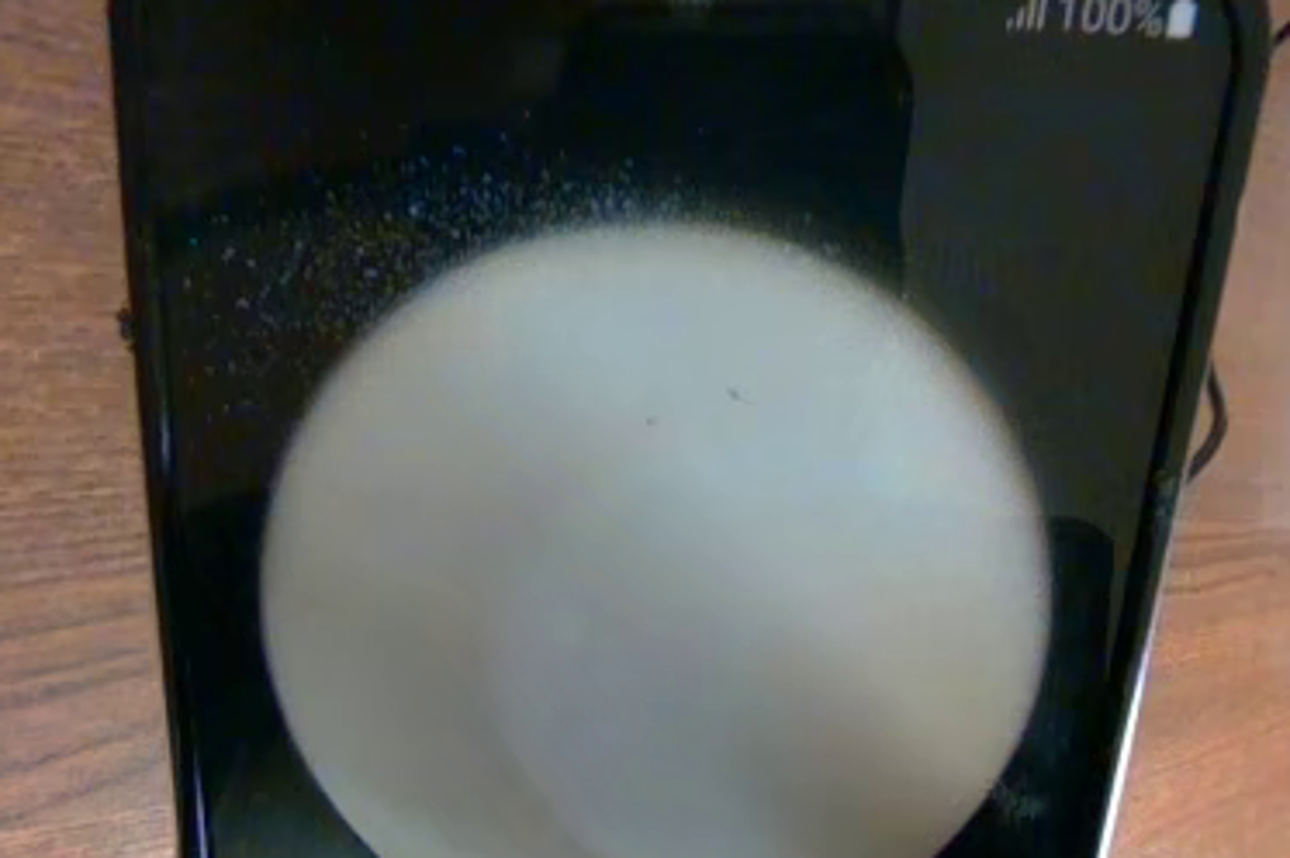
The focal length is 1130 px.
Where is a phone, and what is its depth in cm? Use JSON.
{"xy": [966, 122], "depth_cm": 7.2}
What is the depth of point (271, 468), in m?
0.078
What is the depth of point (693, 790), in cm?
8.6
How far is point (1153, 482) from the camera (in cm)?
7.9
